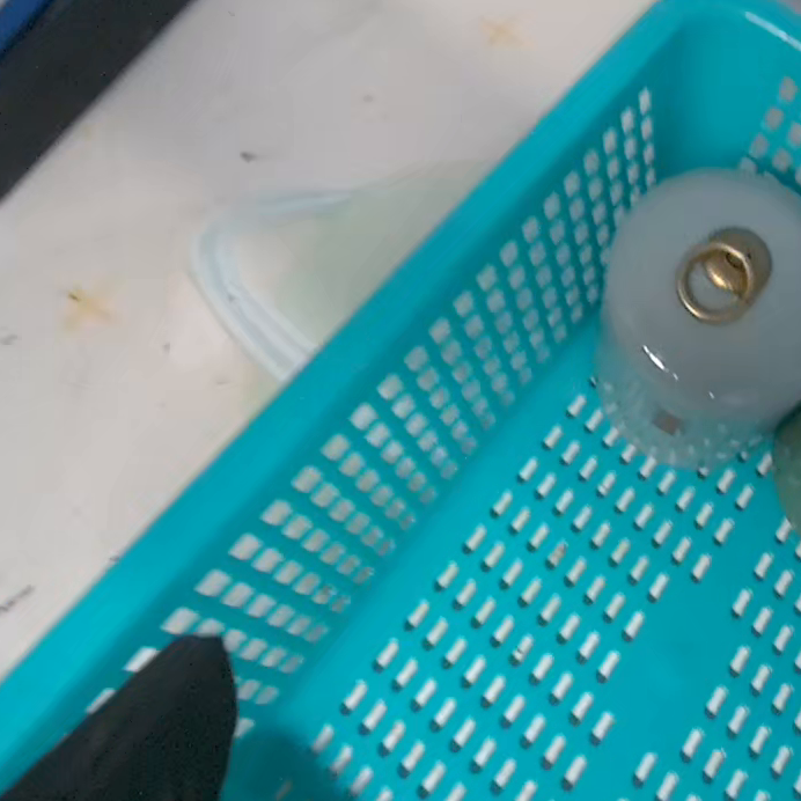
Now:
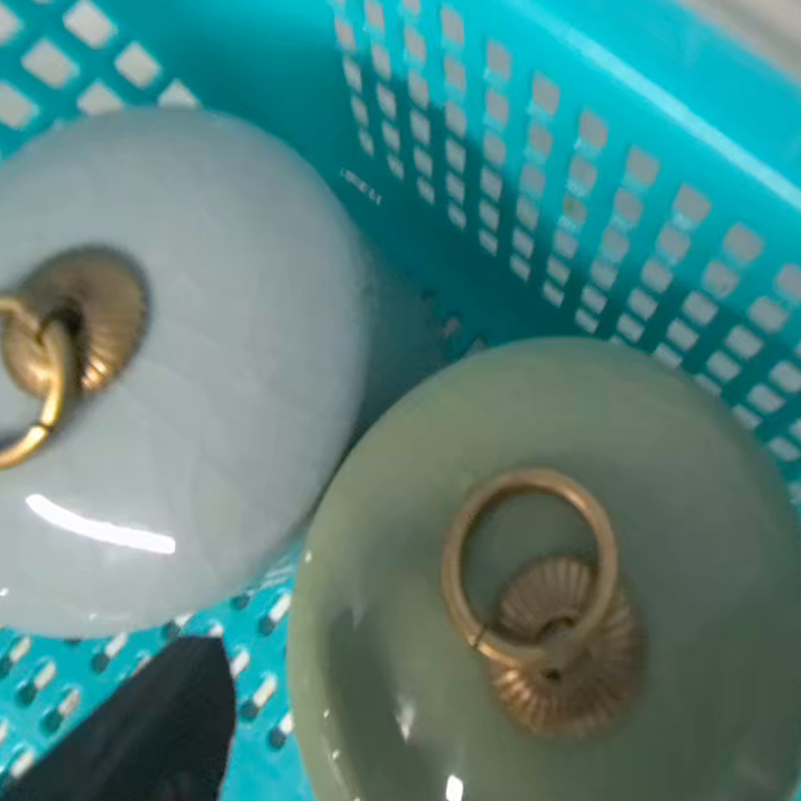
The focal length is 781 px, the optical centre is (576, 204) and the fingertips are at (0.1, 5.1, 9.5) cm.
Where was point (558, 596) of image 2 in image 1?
out of view
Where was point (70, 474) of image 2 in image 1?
[747, 329]
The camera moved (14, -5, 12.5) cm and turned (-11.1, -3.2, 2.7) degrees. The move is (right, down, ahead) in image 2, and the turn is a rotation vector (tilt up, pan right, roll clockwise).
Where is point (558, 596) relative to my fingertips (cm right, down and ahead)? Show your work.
In image 1: out of view, so can't triangulate
Depth by eye: about 10.6 cm
Right of the camera: about -0.2 cm
Down from the camera: about 5.0 cm
Offset = (right, down, depth) - fingertips = (-0.2, 5.0, 10.6) - (0.1, 5.1, 9.5) = (-0.3, -0.1, 1.1) cm
Between the fingers? maybe
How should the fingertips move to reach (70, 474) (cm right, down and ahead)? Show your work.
In image 1: (747, 329)
Lens distortion: small
Corrected for the turn = (747, 329) rotated by (11.1, 3.2, -2.7) degrees = (793, 168)
Parallax in x = 793 - 70 = 723 px
Pixels from centre = 793 - 576 = 217 px
Depth = (focal length * move right - pixels from centre * move ahead) / parallax = (781 * 14 - 217 * 12.5) / 723 = (10934 - 2712.5) / 723 = 8221.5 / 723 = 11.4 cm
Right of the camera: about -7.5 cm
Down from the camera: about 3.6 cm
Offset = (right, down, depth) - fingertips = (-7.5, 3.6, 11.4) - (0.1, 5.1, 9.5) = (-7.6, -1.5, 1.9) cm
Between the fingers? no
